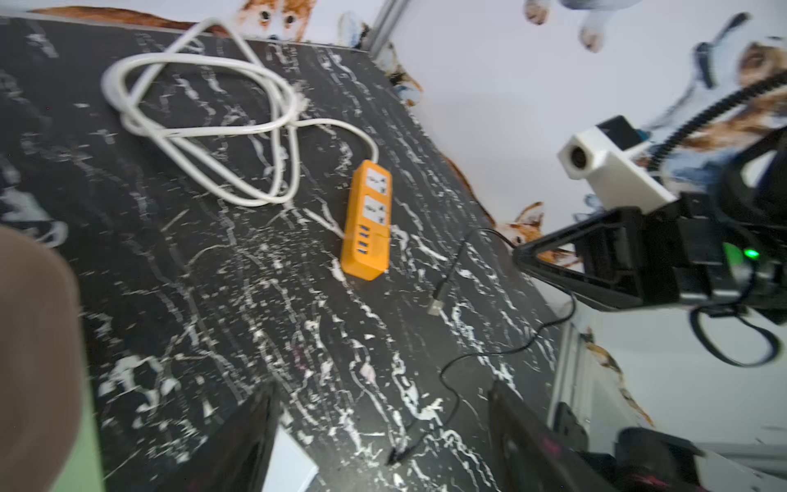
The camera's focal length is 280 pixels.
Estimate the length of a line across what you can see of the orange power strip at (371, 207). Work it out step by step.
True span ≈ 16.0 cm
Opposite edges: (362, 278), (377, 164)
Apparent span = √((377 − 362)² + (278 − 164)²) = 115 px
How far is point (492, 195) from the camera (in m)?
0.62
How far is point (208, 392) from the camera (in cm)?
21.5
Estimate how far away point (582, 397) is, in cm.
50.2
